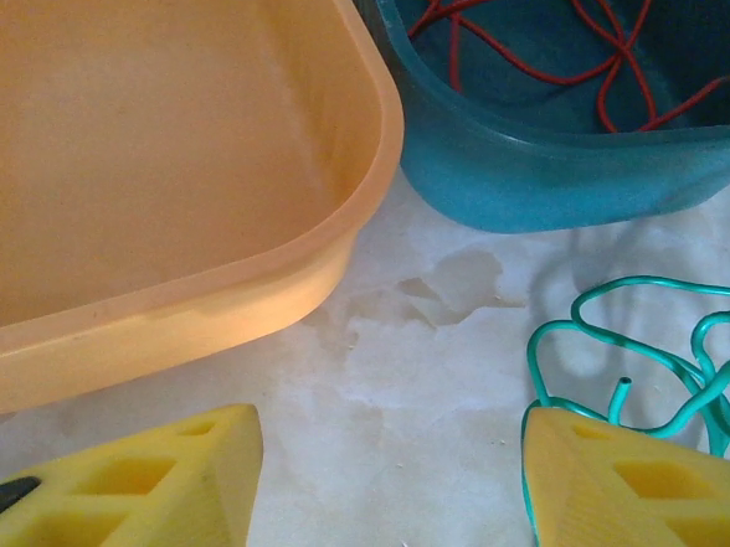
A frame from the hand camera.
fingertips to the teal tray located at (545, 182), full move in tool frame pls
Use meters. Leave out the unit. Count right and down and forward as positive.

[0.046, -0.027, 0.072]

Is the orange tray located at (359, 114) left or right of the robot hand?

left

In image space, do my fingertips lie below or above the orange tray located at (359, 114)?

below

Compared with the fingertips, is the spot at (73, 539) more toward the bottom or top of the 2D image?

bottom

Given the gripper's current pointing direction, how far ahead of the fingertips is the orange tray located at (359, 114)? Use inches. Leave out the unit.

3.0

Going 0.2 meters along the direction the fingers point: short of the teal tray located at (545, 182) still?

no

